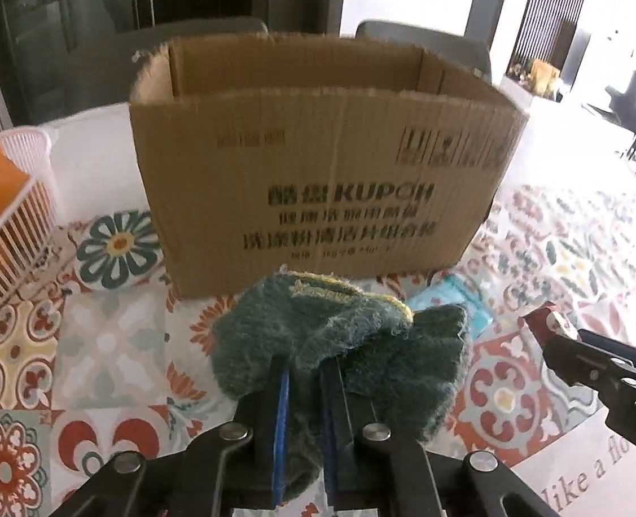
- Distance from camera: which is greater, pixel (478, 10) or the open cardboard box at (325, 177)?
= pixel (478, 10)
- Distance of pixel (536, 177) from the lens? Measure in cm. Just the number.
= 43.9
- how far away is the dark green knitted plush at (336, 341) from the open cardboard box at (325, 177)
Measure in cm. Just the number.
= 10.0
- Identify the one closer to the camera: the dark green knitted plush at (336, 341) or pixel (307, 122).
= dark green knitted plush at (336, 341)
